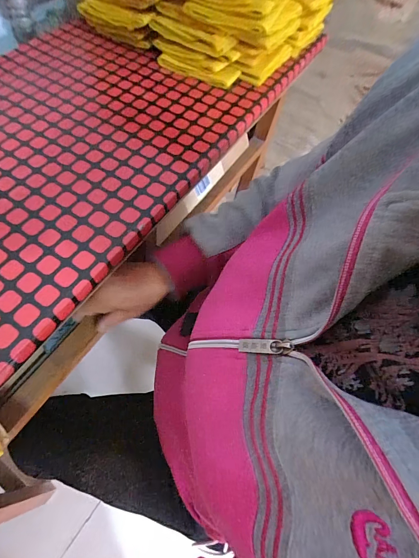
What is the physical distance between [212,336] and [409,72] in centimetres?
23.7

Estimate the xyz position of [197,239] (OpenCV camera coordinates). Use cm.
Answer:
(-2.2, -4.8, 38.7)

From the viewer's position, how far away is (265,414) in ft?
0.634

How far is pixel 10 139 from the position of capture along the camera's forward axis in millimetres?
363

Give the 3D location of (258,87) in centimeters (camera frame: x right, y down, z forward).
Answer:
(6.8, -30.3, 51.5)

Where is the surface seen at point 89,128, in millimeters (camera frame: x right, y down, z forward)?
(-171, -204, 401)

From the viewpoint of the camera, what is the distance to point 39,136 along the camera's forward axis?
38.1 cm

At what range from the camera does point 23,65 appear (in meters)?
0.460

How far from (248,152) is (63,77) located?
0.393 meters

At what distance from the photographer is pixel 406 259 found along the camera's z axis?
0.184 meters

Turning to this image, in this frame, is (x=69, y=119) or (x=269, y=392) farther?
(x=69, y=119)

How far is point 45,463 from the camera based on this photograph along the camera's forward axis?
1.319 feet

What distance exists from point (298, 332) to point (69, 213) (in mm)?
269

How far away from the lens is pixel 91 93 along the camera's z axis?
0.443 meters

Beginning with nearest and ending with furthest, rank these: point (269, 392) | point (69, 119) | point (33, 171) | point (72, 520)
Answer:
point (269, 392), point (33, 171), point (69, 119), point (72, 520)

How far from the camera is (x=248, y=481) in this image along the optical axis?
0.633ft

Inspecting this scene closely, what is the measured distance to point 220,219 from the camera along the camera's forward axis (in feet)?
1.305

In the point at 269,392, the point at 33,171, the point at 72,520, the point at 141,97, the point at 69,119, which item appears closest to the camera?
the point at 269,392

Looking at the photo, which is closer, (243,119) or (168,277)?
(168,277)

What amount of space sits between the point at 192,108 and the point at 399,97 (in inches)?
12.07

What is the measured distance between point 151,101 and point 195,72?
9.2 cm

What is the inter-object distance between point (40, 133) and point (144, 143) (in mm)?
141
